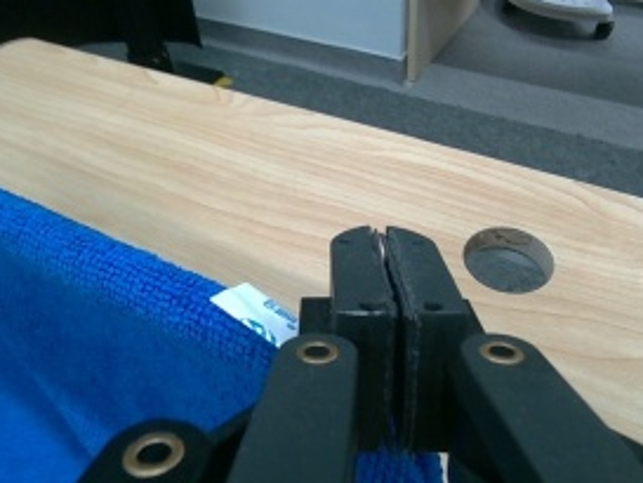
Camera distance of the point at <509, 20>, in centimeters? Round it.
About 175 cm.

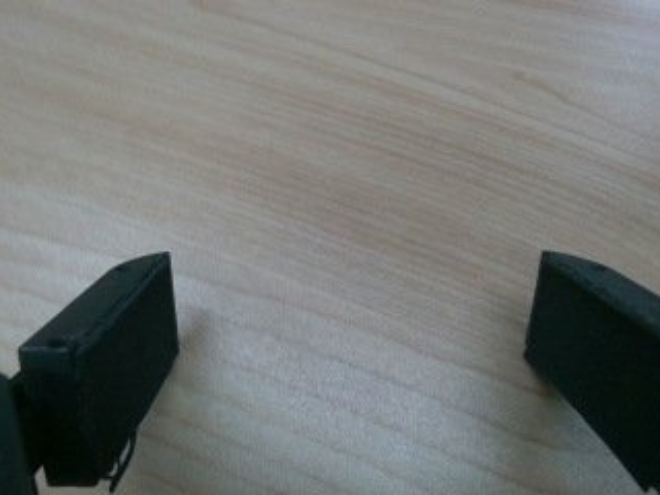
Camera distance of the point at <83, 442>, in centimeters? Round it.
About 6 cm.

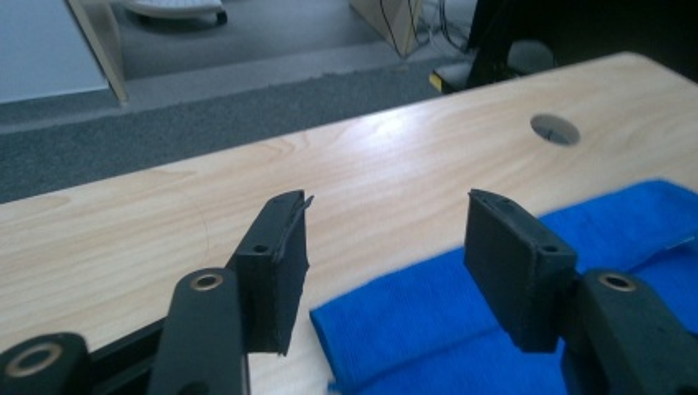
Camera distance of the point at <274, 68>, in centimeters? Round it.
About 144 cm.

